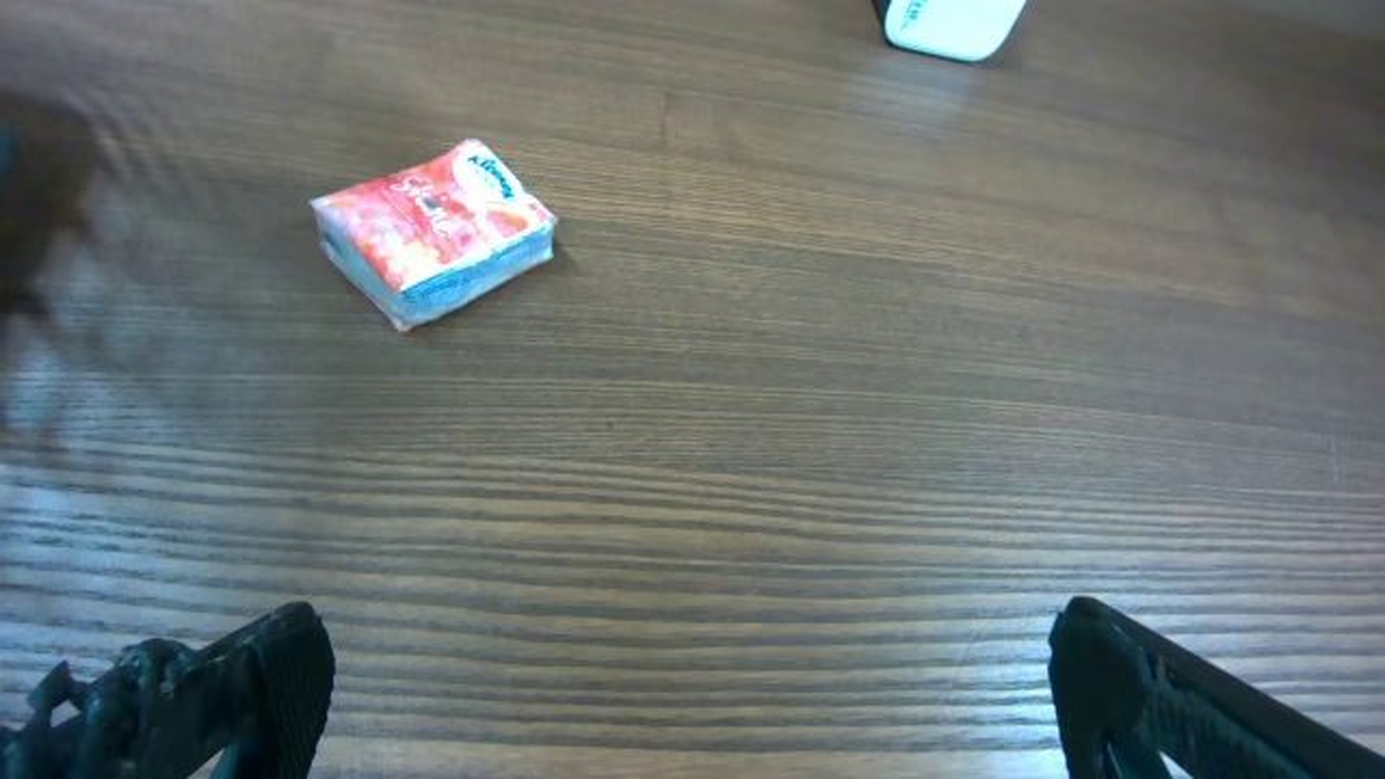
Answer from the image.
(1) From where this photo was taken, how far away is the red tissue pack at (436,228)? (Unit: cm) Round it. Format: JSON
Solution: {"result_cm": 25}
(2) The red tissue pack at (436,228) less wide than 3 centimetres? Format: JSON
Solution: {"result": false}
